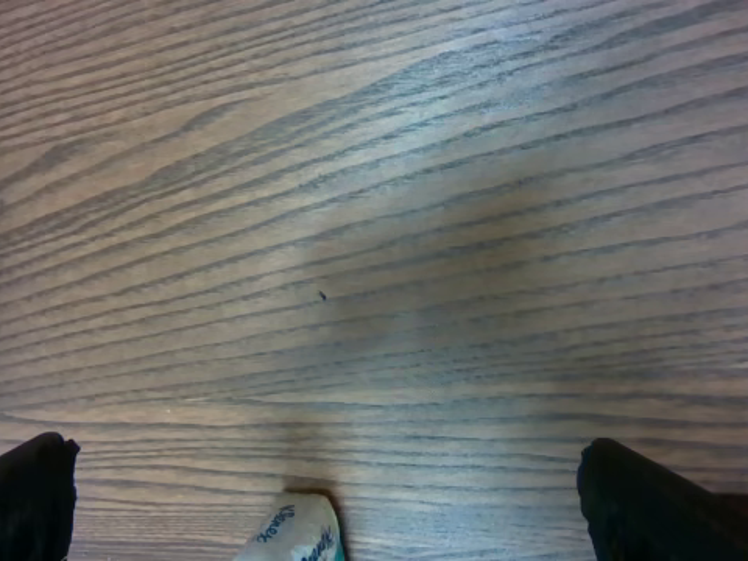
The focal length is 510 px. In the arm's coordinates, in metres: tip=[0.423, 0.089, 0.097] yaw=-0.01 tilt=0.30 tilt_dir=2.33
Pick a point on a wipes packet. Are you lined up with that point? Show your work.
Wipes packet: pixel (298, 536)
Where the gripper would land: (399, 314)
Gap right in the picture ≈ -0.033 m
Gap up in the picture ≈ -0.082 m
Picture right, in the arm's axes = (cos(yaw), sin(yaw)) = (cos(-0.01), sin(-0.01)) = (1.000, -0.010)
Picture up, in the arm's axes = (-sin(yaw), cos(yaw)) = (0.010, 1.000)
Move = gap right × picture right + gap up × picture up = -0.033 × (1.000, -0.010) + (-0.082) × (0.010, 1.000) = (-0.034, -0.082) m
Goal = tip + move = (0.423, 0.089) + (-0.034, -0.082) = (0.389, 0.007) m
Length of the move = √((-0.034)² + (-0.082)²) = 0.089 m
Lined up (within 0.02 m)? 0.089 ≥ 0.02, so no
